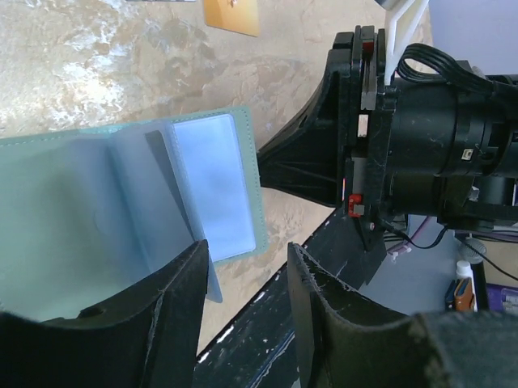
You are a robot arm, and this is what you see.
How far in front of the end effector tip, along its axis, is the golden card? [cm] Leave out the unit.
18.2
teleop check: sideways distance from claw to the golden card? [cm] Leave out the unit. Use signs: + is right.
-1.5
